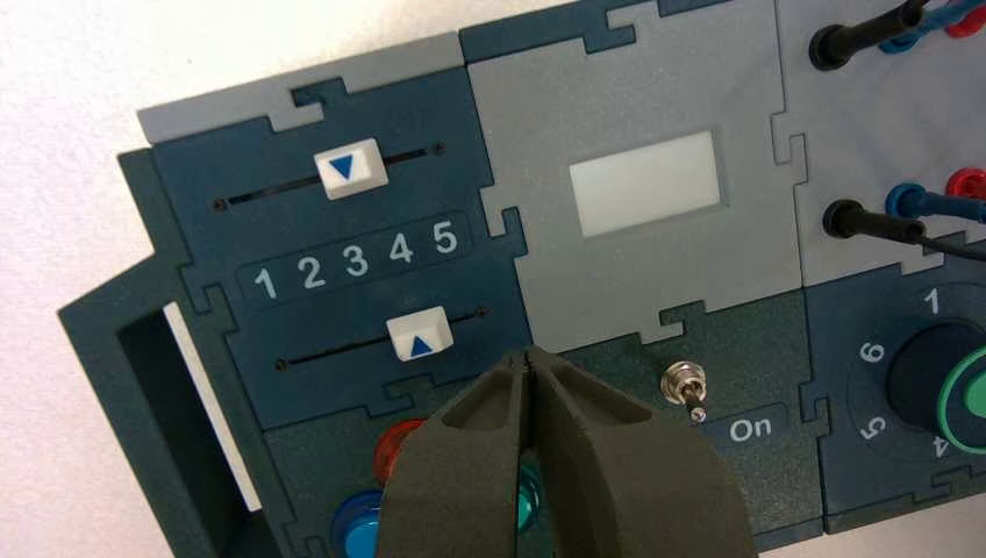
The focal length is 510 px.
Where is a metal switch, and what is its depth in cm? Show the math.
Location: (685, 385)
Edges: (662, 392), (706, 392)
Size in the image = 706 - 662 = 44 px
True size: about 1.5 cm
Depth = focal length * true size / size in the image = 510 * 1.5 / 44 = 17.4 cm
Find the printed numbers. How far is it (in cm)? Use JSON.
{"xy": [356, 259], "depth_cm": 16.4}
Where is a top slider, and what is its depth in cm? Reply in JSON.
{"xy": [351, 169], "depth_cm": 14.3}
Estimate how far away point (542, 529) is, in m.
0.194
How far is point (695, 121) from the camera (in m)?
0.164
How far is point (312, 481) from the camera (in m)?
0.181
